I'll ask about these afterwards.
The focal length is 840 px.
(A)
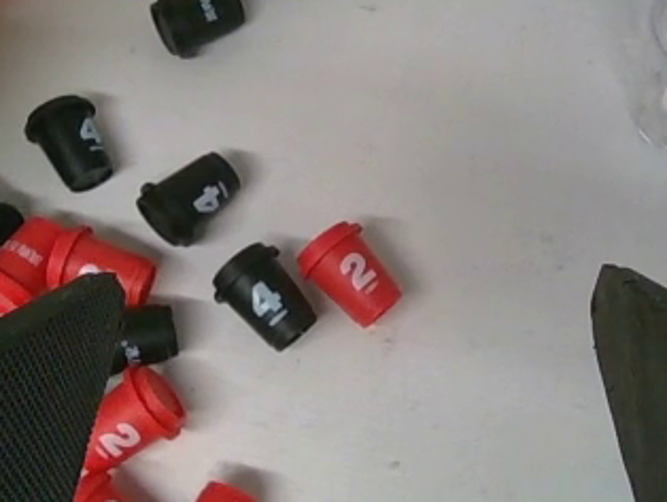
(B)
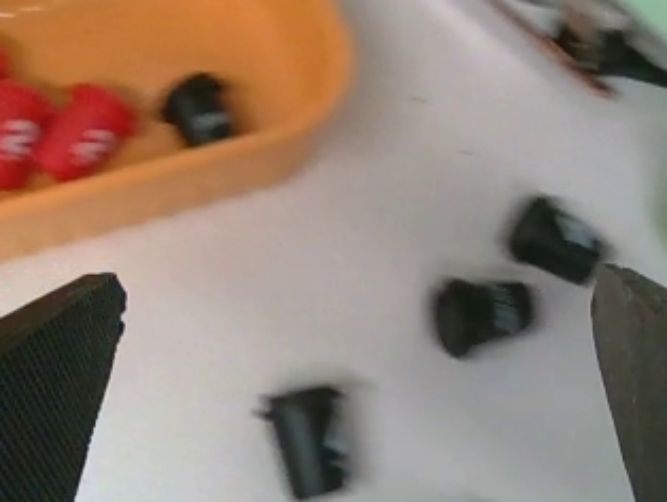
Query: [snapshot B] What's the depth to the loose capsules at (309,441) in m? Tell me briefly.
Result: Roughly 0.322 m.
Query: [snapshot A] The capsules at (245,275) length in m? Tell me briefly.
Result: It's 0.045 m long.
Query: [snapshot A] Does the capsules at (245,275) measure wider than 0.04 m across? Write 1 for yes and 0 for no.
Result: 0
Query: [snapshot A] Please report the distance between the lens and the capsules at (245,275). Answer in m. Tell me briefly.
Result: Looks like 0.365 m.
